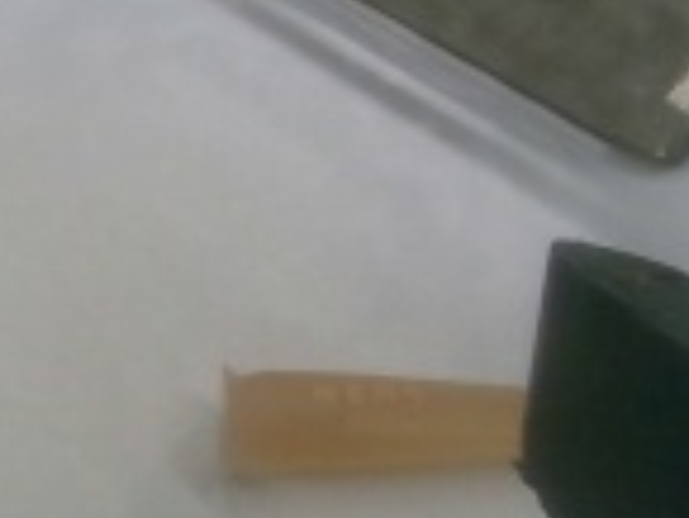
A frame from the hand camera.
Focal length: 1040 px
Camera distance of the spot at pixel [596, 439]? No need to be exact.
Estimated at 10 centimetres.

The spot at pixel [544, 106] — depth? No need to be exact.
Around 26 centimetres.

How far from the camera would you say the spot at pixel [354, 121] is? No need to be exact.
Depth: 26 centimetres.

Is the spot at pixel [577, 439] less than 20 centimetres from the camera? (Y/N)
Y.

